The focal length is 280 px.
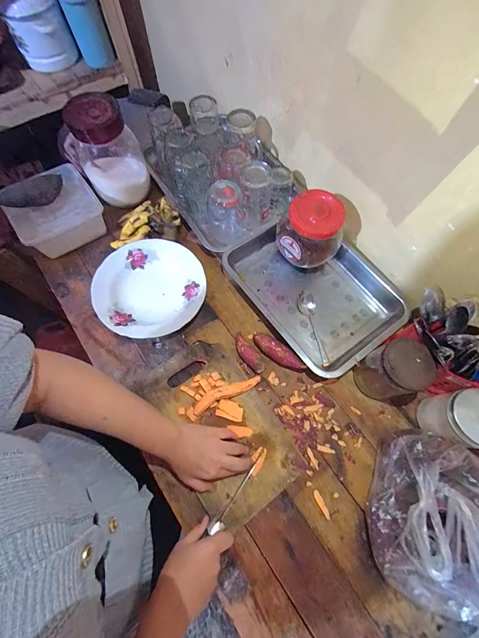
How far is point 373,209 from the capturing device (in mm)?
567

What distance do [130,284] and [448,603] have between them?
72.3 cm

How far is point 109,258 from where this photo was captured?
587 millimetres

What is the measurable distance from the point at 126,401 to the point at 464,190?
0.55 metres

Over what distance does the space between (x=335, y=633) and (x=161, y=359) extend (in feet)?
1.65

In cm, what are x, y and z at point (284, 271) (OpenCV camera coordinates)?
(10.2, -10.7, 63.8)

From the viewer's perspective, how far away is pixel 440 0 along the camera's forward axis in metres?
0.32

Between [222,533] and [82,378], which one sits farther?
[222,533]

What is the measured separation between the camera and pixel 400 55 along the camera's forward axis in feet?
1.25

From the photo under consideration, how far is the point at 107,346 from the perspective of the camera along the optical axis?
1.826ft

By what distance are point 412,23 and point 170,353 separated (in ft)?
1.97

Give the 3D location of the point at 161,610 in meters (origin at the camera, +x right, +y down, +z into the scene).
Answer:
(-0.087, 0.325, 0.314)

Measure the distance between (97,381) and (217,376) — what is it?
9.19 inches

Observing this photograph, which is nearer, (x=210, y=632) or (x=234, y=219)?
(x=234, y=219)

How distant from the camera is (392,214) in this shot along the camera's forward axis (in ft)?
1.73

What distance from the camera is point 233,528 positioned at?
1.450 feet

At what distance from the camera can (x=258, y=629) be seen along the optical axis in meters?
0.41

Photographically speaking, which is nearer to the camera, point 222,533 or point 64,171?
point 222,533

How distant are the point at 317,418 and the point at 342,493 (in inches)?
4.94

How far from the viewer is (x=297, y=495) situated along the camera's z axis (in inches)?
18.81

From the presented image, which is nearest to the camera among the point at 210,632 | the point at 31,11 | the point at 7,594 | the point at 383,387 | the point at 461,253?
the point at 7,594

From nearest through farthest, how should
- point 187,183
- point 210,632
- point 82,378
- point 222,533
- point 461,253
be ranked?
point 82,378 < point 222,533 < point 461,253 < point 187,183 < point 210,632

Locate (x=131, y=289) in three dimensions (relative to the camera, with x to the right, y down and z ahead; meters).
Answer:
(-0.228, -0.063, 0.595)
